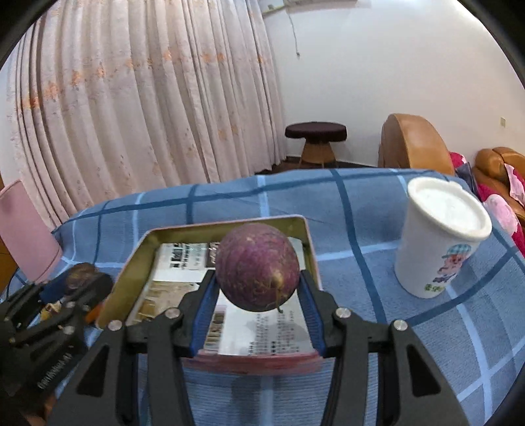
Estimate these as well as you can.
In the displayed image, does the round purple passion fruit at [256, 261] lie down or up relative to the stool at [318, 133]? down
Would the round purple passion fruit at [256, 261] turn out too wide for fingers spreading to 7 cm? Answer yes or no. no
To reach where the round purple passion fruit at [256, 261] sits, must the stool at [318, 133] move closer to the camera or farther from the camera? closer
